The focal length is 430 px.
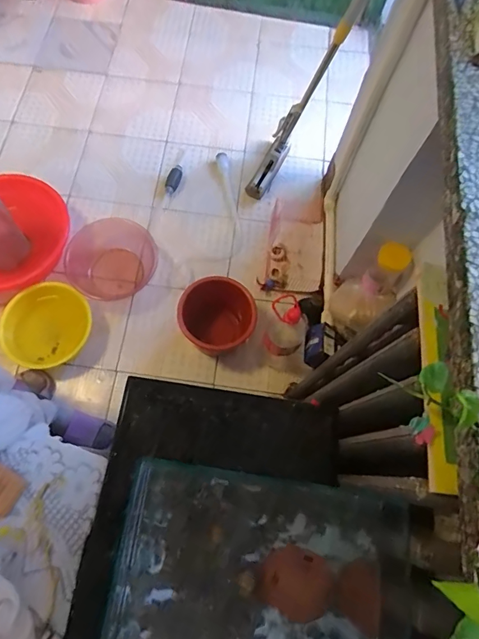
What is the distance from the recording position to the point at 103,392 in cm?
125.0

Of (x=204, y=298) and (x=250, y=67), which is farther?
(x=250, y=67)

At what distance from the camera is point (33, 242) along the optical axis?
129.9 centimetres

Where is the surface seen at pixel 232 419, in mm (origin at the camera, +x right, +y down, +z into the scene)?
(-15, 169, 723)

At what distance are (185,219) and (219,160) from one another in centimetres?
25.7

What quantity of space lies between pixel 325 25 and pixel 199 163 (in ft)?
2.520

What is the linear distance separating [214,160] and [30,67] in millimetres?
798

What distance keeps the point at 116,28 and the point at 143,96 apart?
35.5 centimetres

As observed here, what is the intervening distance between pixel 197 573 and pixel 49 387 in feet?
2.781

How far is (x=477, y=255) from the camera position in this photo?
460mm

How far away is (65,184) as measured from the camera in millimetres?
1448

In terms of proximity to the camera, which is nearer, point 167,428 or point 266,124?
point 167,428

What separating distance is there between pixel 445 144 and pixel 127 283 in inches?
39.91

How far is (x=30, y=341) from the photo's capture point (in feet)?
4.022

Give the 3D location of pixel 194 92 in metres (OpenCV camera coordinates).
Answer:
(-0.173, -0.846, 1.571)

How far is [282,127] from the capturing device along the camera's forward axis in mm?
1342

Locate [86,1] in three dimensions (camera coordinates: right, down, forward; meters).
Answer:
(-0.606, -1.241, 1.624)

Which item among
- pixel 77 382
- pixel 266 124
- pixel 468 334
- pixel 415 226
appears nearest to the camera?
pixel 468 334

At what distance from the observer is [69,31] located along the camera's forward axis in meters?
1.622

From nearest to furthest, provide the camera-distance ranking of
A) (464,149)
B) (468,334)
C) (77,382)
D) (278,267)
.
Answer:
(468,334), (464,149), (77,382), (278,267)

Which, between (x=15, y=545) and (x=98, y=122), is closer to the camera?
(x=15, y=545)

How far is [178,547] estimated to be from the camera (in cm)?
57.6

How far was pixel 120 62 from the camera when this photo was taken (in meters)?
1.583
